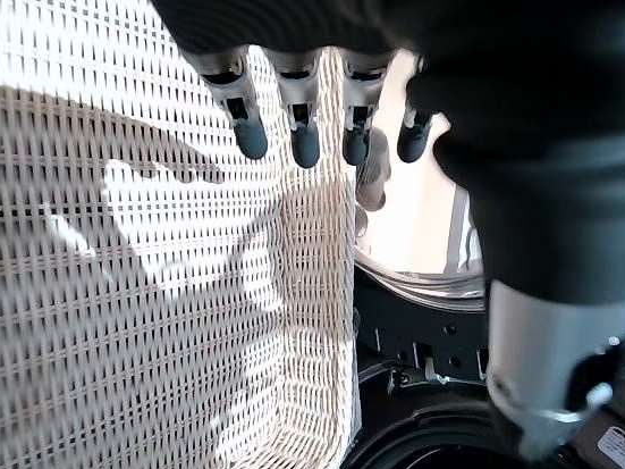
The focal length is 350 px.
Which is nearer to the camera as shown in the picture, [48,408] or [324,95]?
[48,408]

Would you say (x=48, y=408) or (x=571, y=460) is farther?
(x=571, y=460)

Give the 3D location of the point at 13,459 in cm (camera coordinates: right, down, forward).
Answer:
(-15.4, 11.5, 17.4)

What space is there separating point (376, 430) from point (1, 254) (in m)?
0.368

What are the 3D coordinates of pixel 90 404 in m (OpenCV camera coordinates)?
(-0.130, 0.100, 0.203)

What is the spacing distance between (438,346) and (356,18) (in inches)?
13.44

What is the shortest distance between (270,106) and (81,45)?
0.456 ft

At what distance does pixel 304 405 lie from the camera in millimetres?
323

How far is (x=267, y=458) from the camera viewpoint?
0.980 ft

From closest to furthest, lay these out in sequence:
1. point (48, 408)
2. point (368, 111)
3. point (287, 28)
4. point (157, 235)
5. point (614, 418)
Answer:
point (287, 28), point (368, 111), point (48, 408), point (157, 235), point (614, 418)

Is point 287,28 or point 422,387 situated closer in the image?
point 287,28

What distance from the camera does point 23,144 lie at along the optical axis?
179 millimetres

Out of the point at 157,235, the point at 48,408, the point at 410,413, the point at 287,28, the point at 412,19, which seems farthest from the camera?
the point at 410,413

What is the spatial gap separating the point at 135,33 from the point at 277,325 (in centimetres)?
23.7

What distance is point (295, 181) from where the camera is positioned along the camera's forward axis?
12.41 inches

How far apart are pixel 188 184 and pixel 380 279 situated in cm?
21.2

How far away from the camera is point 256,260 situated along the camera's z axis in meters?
0.299

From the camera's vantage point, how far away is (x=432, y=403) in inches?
14.67

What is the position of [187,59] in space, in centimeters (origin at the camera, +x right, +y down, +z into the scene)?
(-3.6, -5.0, 10.6)

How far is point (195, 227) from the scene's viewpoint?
0.254 m

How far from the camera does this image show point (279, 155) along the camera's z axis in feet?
1.035

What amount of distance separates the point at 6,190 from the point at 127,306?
8.7 centimetres

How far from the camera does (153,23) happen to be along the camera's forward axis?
23.0 centimetres
